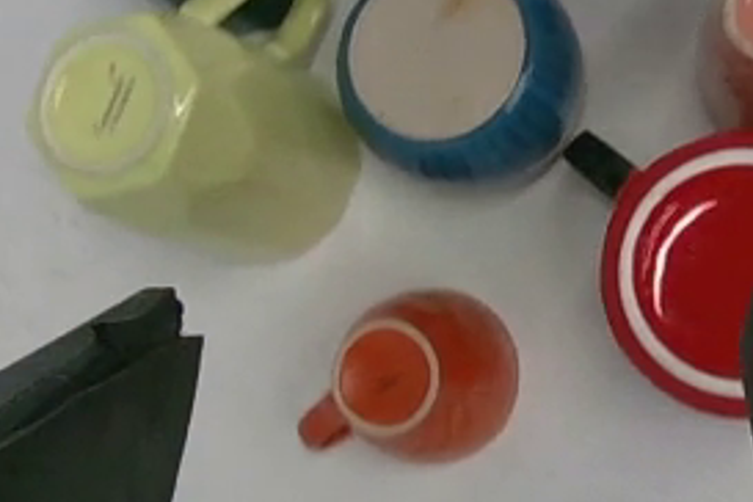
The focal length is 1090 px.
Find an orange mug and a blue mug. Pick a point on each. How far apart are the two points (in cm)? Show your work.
Orange mug: pixel (423, 384), depth ≈ 35.3 cm
Blue mug: pixel (459, 48), depth ≈ 35.9 cm
Difference in the image plane ≈ 11.1 cm
Depth difference = 35.9 - 35.3 = 0.6 cm
Total distance = √(difference in the image plane² + depth difference²) = √(11.1² + 0.6²) = 11.1 cm
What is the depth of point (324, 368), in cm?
42.1
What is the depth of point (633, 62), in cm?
40.7
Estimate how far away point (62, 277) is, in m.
0.462
